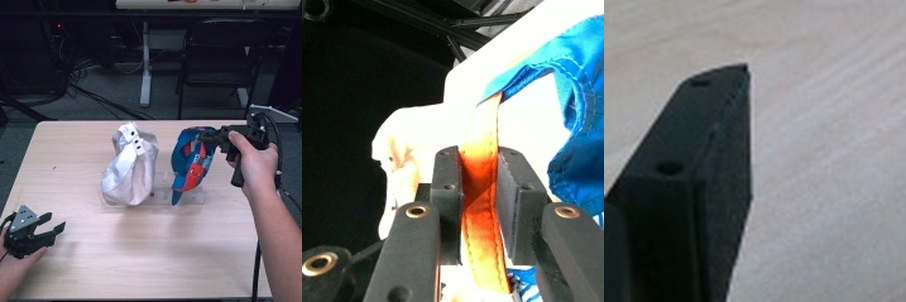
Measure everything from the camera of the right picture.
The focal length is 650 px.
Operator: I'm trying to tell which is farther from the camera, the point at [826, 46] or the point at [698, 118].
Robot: point at [826, 46]
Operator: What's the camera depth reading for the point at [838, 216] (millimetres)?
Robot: 155
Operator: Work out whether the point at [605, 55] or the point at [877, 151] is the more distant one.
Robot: point at [605, 55]
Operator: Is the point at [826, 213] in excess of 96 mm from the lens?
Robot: Yes.
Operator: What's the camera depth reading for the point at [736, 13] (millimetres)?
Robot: 194
